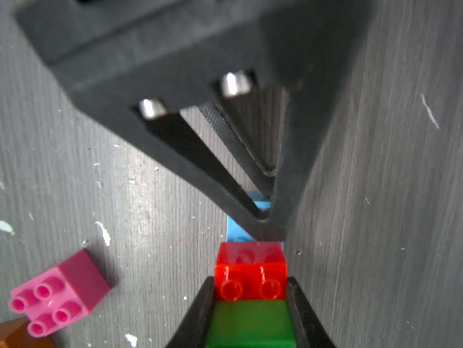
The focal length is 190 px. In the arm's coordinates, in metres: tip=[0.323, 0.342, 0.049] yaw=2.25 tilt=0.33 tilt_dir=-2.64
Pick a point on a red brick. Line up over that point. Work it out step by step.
Red brick: pixel (250, 264)
Going straight down, the gripper lands at: (259, 286)
Offset right in the image ≈ -0.004 m
Offset up in the image ≈ 0.017 m
Image right, in the arm's axes = (cos(yaw), sin(yaw)) = (cos(2.25), sin(2.25)) = (-0.628, 0.778)
Image up, in the arm's axes = (-sin(yaw), cos(yaw)) = (-0.778, -0.628)
Move = offset right × image right + offset up × image up = -0.004 × (-0.628, 0.778) + 0.017 × (-0.778, -0.628) = (-0.011, -0.014) m
Target = tip + move = (0.323, 0.342) + (-0.011, -0.014) = (0.312, 0.328) m
Distance to move = √((-0.011)² + (-0.014)²) = 0.018 m
Lined up to begin with (within 0.02 m)? 0.018 < 0.02, so yes
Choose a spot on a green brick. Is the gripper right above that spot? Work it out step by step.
Green brick: pixel (250, 322)
Going straight down, the gripper lands at: (259, 286)
Offset right in the image ≈ -0.005 m
Offset up in the image ≈ 0.002 m
Image right, in the arm's axes = (cos(yaw), sin(yaw)) = (cos(2.25), sin(2.25)) = (-0.628, 0.778)
Image up, in the arm's axes = (-sin(yaw), cos(yaw)) = (-0.778, -0.628)
Move = offset right × image right + offset up × image up = -0.005 × (-0.628, 0.778) + 0.002 × (-0.778, -0.628) = (0.002, -0.005) m
Target = tip + move = (0.323, 0.342) + (0.002, -0.005) = (0.325, 0.337) m
Distance to move = √(0.002² + (-0.005)²) = 0.005 m
Lined up (within 0.02 m)? 0.005 < 0.02, so yes
